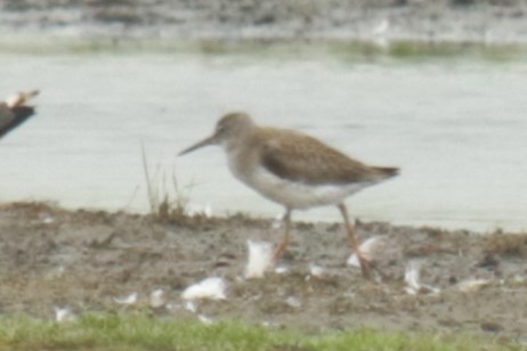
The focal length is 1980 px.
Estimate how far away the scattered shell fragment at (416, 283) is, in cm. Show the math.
Edge pixels: (404, 289), (440, 289)
Actual size ≈ 20.0 cm
Size in the image = 440 - 404 = 36 px
Depth = focal length * actual size / size in the image = 1980 * 20.0 / 36 = 1100.0 cm
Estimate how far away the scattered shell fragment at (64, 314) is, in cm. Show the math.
Edge pixels: (55, 315), (76, 315)
Actual size ≈ 10.5 cm
Size in the image = 76 - 55 = 21 px
Depth = focal length * actual size / size in the image = 1980 * 10.5 / 21 = 990.0 cm
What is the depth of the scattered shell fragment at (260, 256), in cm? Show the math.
Edge pixels: (259, 241), (259, 278)
Actual size ≈ 21.2 cm
Size in the image = 278 - 241 = 37 px
Depth = focal length * actual size / size in the image = 1980 * 21.2 / 37 = 1134.5 cm
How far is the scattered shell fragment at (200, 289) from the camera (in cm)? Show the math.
Edge pixels: (181, 295), (225, 295)
Actual size ≈ 23.8 cm
Size in the image = 225 - 181 = 44 px
Depth = focal length * actual size / size in the image = 1980 * 23.8 / 44 = 1071.0 cm
